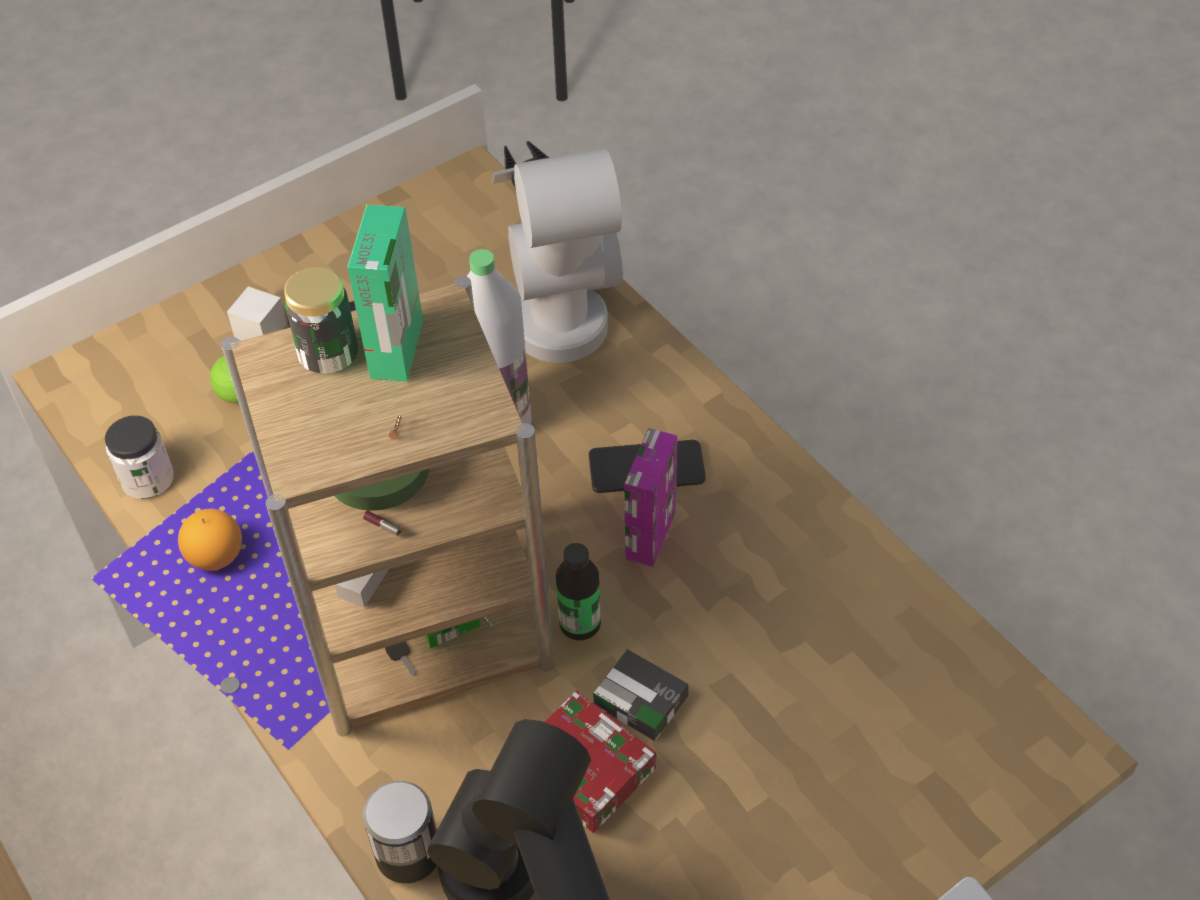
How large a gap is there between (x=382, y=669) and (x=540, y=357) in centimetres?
54.0

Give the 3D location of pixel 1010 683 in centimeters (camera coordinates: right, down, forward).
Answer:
(49.4, 28.1, 192.3)

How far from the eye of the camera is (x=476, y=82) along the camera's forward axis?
3.799 meters

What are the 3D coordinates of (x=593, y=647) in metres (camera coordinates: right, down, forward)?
(-0.008, 0.243, 1.967)

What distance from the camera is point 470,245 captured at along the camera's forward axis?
7.918 ft

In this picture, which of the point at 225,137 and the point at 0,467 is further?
the point at 225,137

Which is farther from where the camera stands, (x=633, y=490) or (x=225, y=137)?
(x=225, y=137)

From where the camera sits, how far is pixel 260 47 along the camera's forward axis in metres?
3.901

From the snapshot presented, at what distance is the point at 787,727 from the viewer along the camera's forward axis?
1.893m

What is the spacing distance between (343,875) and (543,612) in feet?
3.071

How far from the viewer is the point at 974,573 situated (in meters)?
2.895

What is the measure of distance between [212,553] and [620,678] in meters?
0.538

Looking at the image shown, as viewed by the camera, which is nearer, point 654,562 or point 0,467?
point 654,562

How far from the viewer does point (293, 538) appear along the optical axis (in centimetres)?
159.1

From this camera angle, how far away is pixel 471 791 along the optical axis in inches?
66.51

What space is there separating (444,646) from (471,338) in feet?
1.488

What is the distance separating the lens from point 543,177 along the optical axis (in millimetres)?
1917
